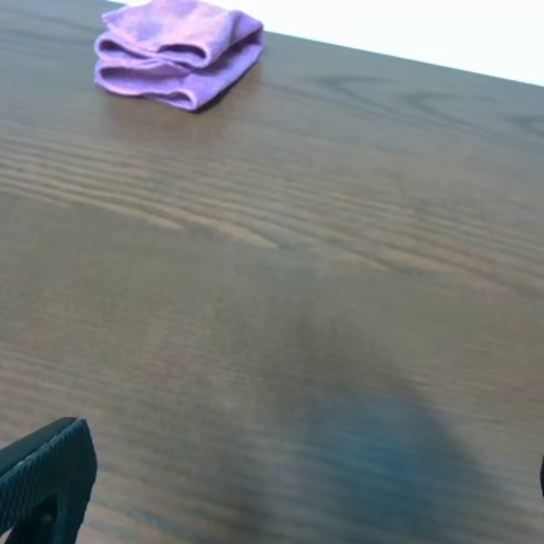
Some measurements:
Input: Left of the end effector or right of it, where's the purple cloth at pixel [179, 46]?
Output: left
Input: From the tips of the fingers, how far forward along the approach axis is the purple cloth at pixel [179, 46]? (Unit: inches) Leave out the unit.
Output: 14.7
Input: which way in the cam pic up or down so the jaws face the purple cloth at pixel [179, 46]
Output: up
